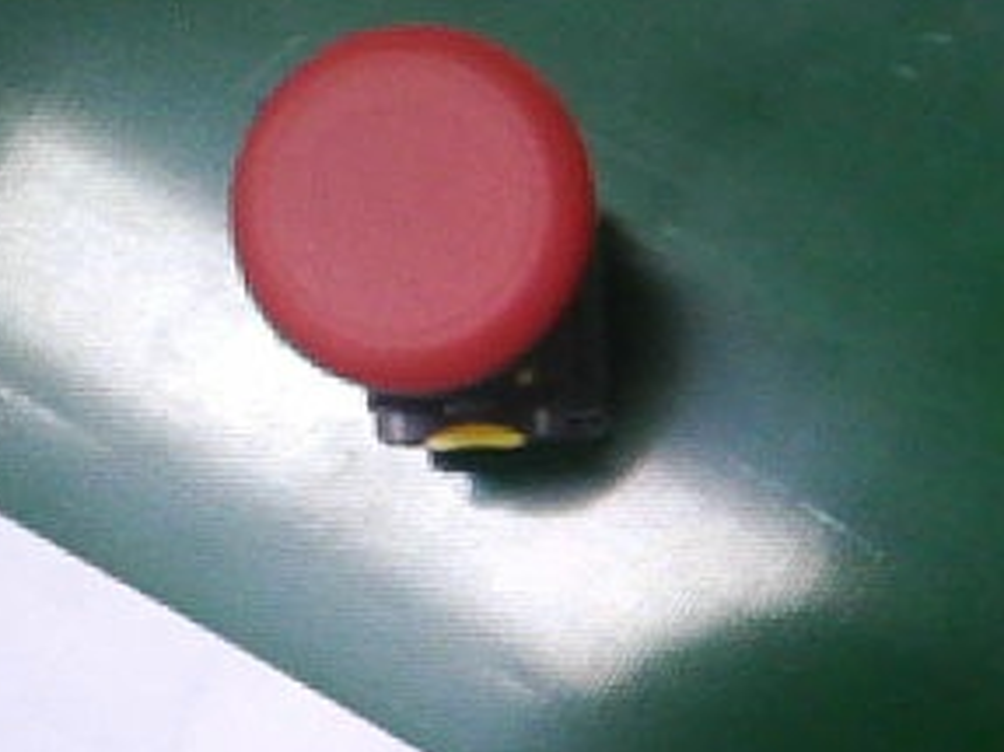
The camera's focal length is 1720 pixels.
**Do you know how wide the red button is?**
~3.8 centimetres

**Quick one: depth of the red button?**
~17.9 centimetres

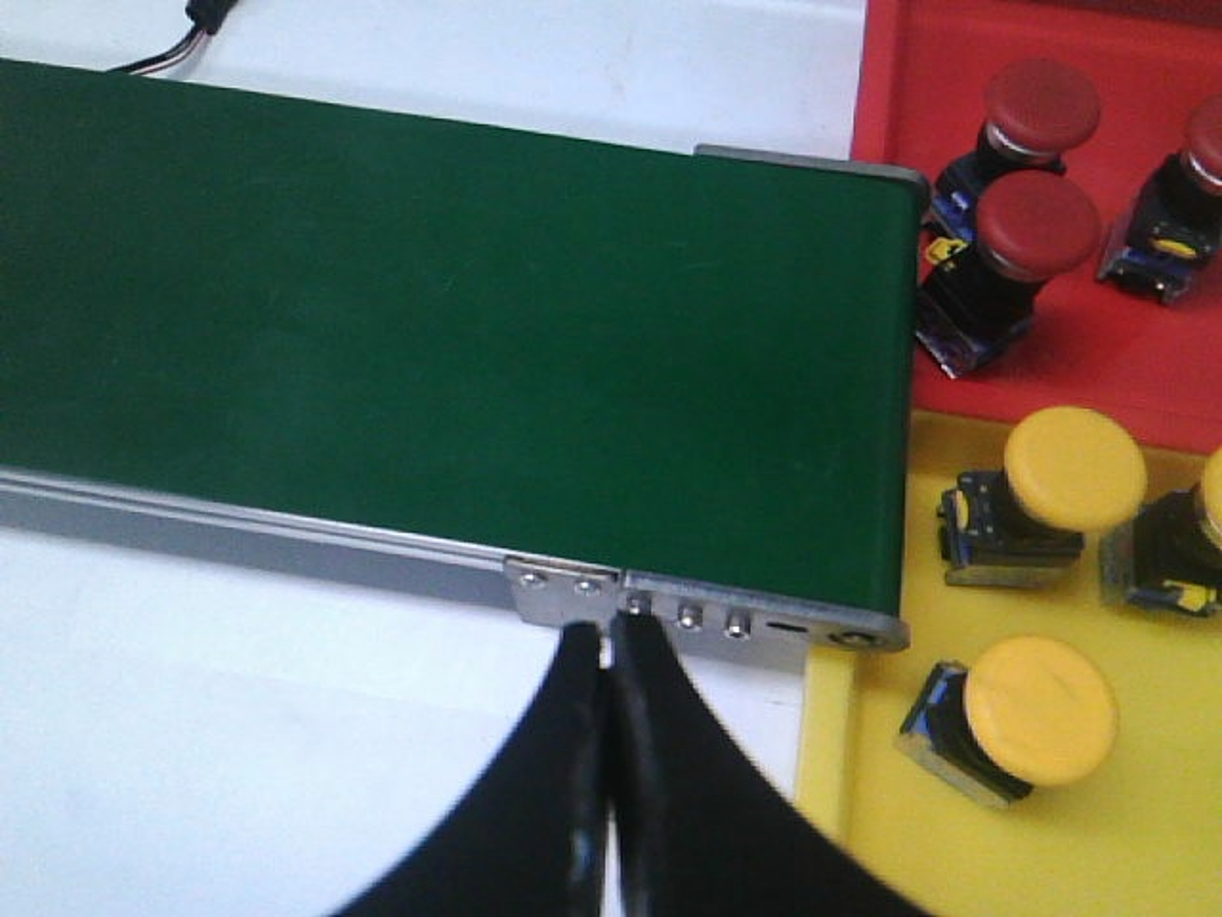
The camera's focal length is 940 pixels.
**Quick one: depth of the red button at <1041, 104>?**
~31.7 centimetres

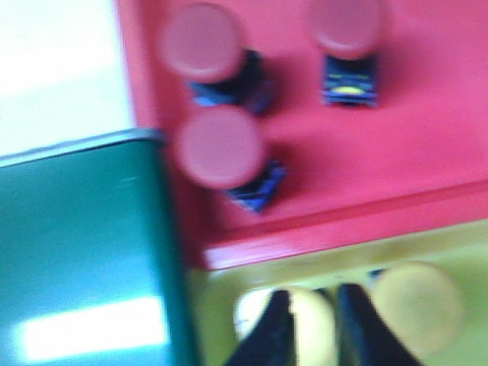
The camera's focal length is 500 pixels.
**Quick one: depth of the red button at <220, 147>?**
~21.7 centimetres

